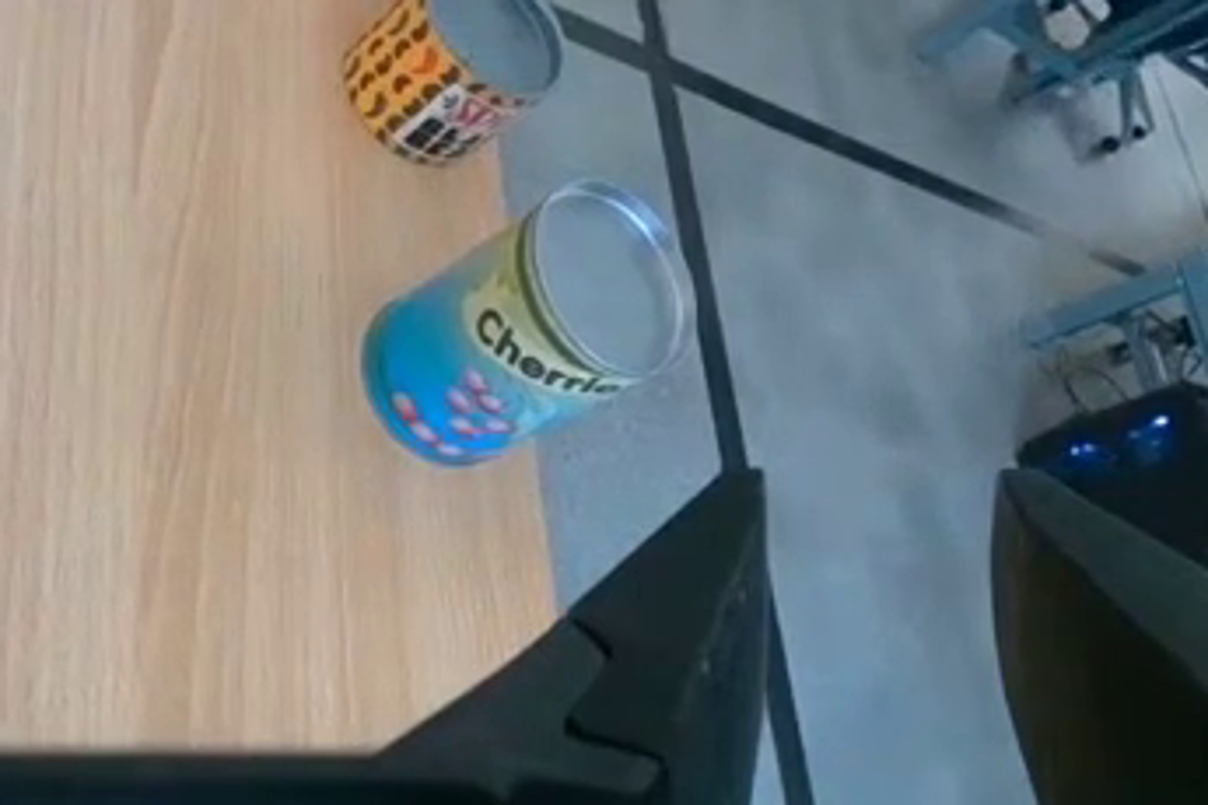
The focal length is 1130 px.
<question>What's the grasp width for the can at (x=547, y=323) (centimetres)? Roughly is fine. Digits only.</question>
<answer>6</answer>
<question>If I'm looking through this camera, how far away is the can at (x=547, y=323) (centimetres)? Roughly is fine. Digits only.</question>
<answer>34</answer>
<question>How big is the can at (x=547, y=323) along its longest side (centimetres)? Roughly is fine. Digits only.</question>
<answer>12</answer>
